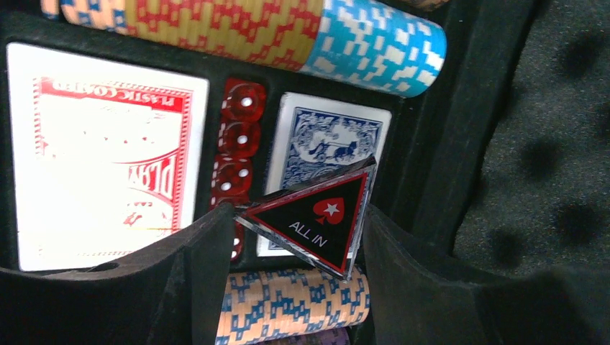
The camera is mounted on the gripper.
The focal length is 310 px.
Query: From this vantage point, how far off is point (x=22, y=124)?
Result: Roughly 11.2cm from the viewpoint.
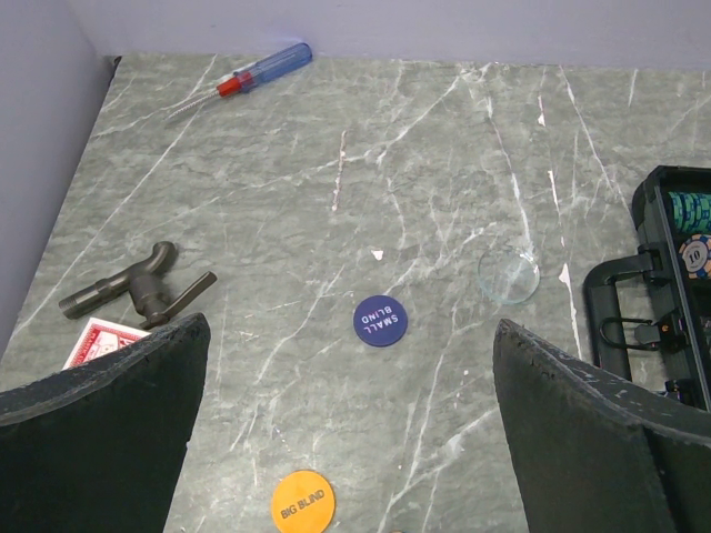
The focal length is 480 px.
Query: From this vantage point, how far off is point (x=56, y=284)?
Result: Roughly 45.5cm from the viewpoint.
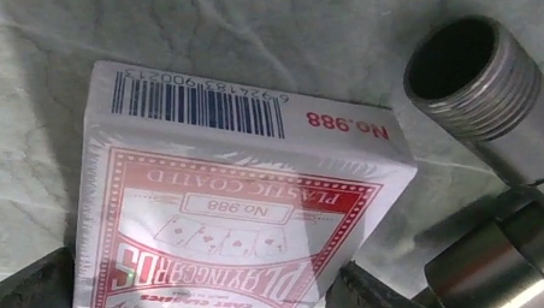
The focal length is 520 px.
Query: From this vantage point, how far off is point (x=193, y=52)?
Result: Roughly 10.2cm from the viewpoint.
